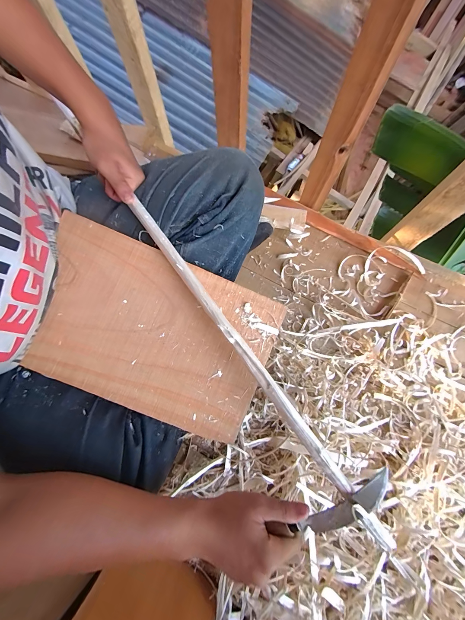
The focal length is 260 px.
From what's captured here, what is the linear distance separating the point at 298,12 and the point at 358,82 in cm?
226.9

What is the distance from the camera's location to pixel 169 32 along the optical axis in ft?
5.398

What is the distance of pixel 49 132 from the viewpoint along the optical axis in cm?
59.9

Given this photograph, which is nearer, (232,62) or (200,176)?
(200,176)

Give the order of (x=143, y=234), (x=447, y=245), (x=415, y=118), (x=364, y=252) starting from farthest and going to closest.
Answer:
1. (x=447, y=245)
2. (x=415, y=118)
3. (x=364, y=252)
4. (x=143, y=234)

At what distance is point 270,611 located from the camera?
1.272 ft

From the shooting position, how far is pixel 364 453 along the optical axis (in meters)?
0.431

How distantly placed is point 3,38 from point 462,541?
0.911 m

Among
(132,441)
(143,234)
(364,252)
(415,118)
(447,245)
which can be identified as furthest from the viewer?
(447,245)

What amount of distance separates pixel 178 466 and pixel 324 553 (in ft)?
0.874

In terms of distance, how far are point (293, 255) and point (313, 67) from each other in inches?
80.47

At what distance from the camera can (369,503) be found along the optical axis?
260mm

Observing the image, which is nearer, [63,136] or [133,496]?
[133,496]

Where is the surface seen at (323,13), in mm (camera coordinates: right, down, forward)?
(661, -2156, 1884)

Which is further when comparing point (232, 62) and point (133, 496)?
point (232, 62)

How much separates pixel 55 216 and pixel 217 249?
0.697 ft

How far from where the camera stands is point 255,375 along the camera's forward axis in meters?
0.299

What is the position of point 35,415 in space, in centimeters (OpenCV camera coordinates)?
(-24.6, 13.1, 32.3)

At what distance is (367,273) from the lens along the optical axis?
544 mm

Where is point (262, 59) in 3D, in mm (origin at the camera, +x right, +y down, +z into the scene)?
(209, -1722, 1782)

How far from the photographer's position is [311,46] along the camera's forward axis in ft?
5.818

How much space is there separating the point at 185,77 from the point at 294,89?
72.5 cm

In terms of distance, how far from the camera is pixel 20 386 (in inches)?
13.33
